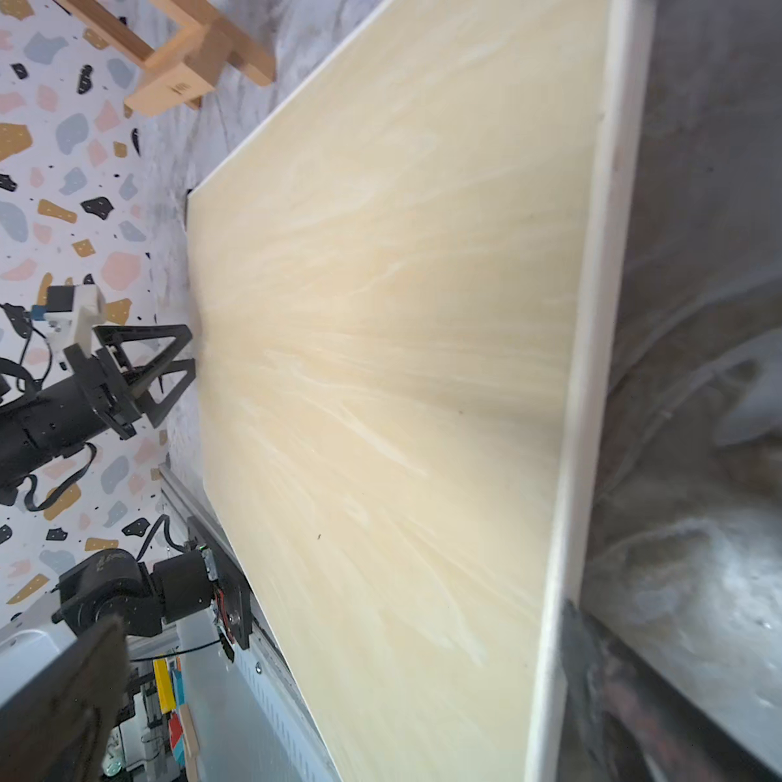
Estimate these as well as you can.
distance from fingertips to the large pale board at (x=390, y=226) (m)	0.120
fingertip centering move for the small light-orange wooden A-frame easel (m; use signs: + is right and down)	(-0.097, -0.129)
